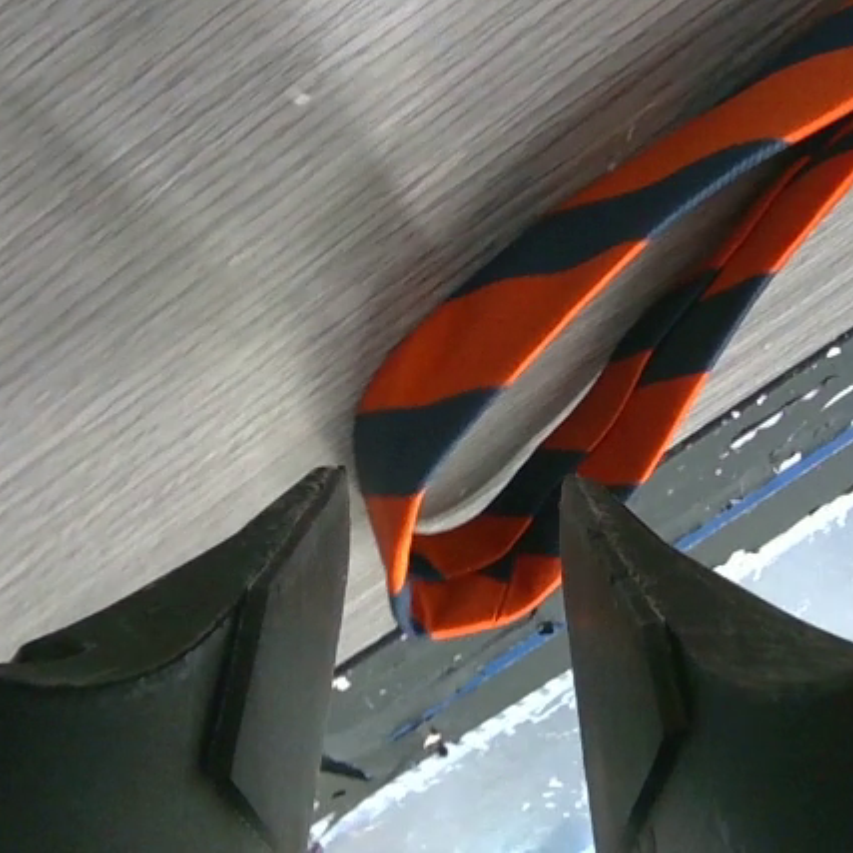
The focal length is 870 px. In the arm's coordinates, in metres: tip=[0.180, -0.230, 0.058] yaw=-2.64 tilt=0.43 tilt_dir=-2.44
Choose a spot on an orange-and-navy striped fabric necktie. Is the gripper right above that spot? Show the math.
Orange-and-navy striped fabric necktie: pixel (828, 102)
Where the gripper would land: (359, 318)
Gap right in the picture ≈ 0.080 m
Gap up in the picture ≈ 0.045 m
Picture right, in the arm's axes = (cos(yaw), sin(yaw)) = (cos(-2.64), sin(-2.64)) = (-0.877, -0.481)
Picture up, in the arm's axes = (-sin(yaw), cos(yaw)) = (0.481, -0.877)
Move = gap right · picture right + gap up · picture up = 0.080 · (-0.877, -0.481) + 0.045 · (0.481, -0.877) = (-0.049, -0.078) m
Target = tip + move = (0.180, -0.230) + (-0.049, -0.078) = (0.131, -0.308) m
Distance to move = √((-0.049)² + (-0.078)²) = 0.092 m
Lined up (within 0.02 m)? 0.092 ≥ 0.02, so no
